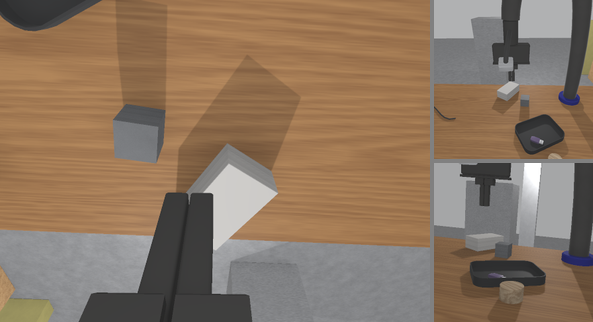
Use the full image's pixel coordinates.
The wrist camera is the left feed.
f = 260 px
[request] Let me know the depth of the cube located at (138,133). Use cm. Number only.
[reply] 21.2
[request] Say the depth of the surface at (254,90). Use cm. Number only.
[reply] 22.8
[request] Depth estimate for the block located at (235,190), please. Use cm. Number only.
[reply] 24.3
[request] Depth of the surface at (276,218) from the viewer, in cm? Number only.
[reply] 31.4
